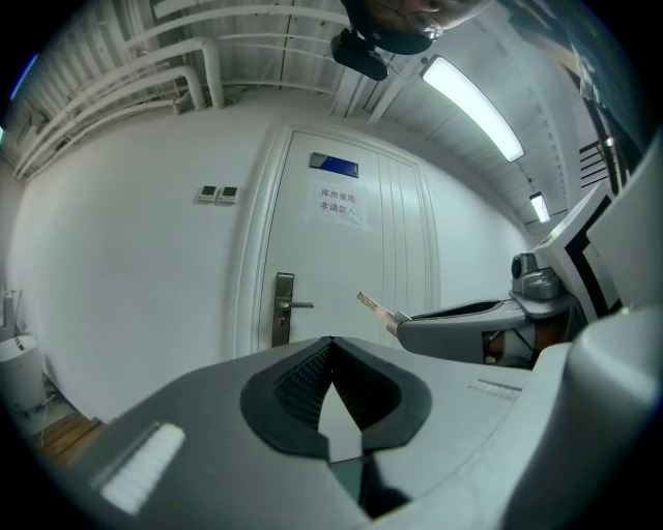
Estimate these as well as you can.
I'd like the distance from the camera to pixel 370,318.
around 71.2 centimeters
Tell me how much more distant pixel 432,185 is than pixel 377,301.
around 25.9 centimeters
Give me the depth of pixel 464,171.
around 124.5 centimeters
distance camera pixel 252,182
around 64.0 centimeters
